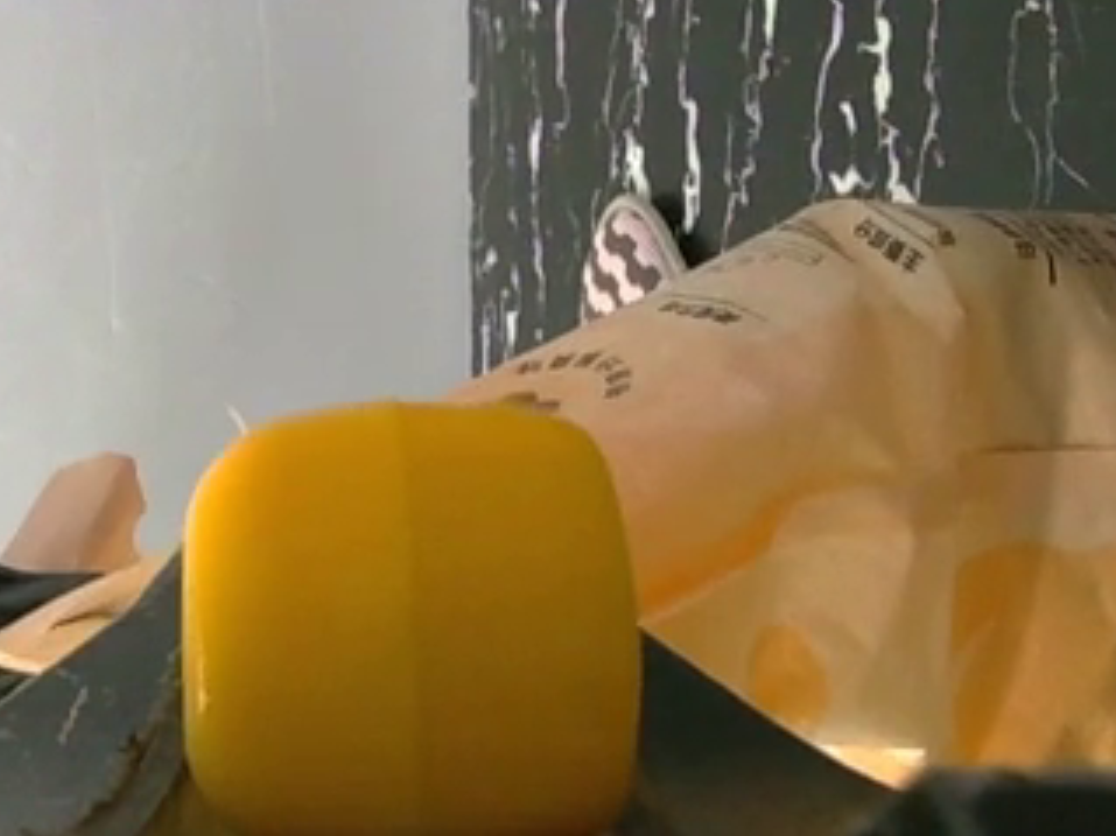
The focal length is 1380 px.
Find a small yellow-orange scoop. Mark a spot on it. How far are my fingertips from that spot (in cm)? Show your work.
Where the fingertips would meet: at (389, 540), depth ≈ 14.9 cm
Small yellow-orange scoop: at (411, 617), depth ≈ 7.5 cm
Ahead = object depth - fingertip depth = 7.5 - 14.9 = -7.4 cm
Right of the fingertips ≈ 0.2 cm
Down from the fingertips ≈ -0.5 cm
Distance = sqrt(ahead^2 + right^2 + down^2) = sqrt((-7.4)^2 + 0.2^2 + (-0.5)^2) = 7.4 cm
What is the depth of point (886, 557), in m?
0.230
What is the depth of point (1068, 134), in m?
0.341
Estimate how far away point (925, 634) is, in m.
0.232
